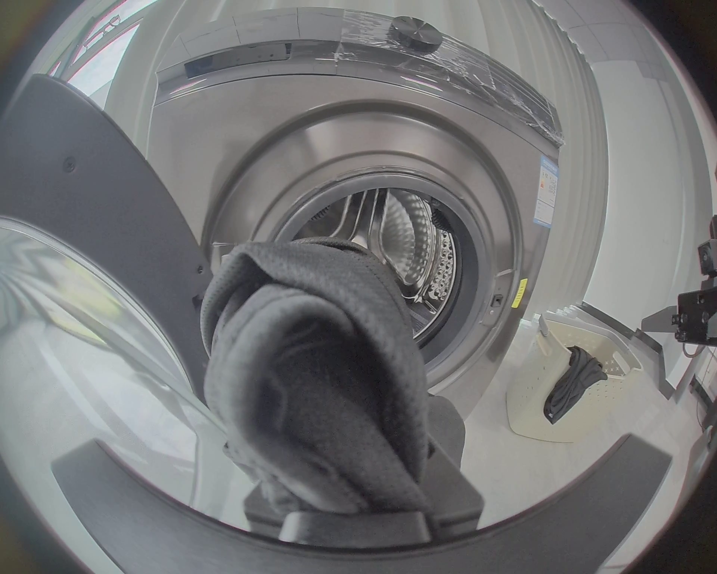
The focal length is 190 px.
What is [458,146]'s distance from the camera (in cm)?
17.5

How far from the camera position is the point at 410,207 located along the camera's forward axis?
496 mm

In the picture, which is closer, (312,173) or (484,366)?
(312,173)

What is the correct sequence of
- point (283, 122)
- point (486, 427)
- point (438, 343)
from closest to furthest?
point (283, 122) → point (438, 343) → point (486, 427)

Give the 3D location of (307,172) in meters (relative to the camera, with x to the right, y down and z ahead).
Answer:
(-0.050, -0.112, 0.170)

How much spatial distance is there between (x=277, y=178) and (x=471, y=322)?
12.88 inches

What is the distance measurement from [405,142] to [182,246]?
228mm

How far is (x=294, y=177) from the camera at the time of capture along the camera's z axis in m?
0.170

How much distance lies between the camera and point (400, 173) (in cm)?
18.2

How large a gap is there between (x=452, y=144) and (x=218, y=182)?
9.92 inches

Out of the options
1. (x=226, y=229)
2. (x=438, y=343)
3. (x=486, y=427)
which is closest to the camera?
(x=226, y=229)

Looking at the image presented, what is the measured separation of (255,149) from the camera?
0.148 m

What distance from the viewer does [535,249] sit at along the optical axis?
0.247 m

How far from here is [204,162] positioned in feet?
0.462

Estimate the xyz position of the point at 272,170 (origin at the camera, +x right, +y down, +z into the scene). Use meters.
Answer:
(-0.084, -0.113, 0.162)

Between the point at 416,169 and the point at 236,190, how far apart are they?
187mm

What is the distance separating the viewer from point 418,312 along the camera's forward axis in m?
0.512

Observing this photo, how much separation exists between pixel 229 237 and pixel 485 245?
31.8cm

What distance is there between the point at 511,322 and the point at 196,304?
1.491ft

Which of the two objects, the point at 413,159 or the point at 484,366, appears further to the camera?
the point at 484,366

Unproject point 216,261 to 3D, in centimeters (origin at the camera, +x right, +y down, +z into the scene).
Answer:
(-15.8, -2.9, 18.6)

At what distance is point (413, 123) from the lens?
0.529 feet

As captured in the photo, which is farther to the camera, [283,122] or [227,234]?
[227,234]
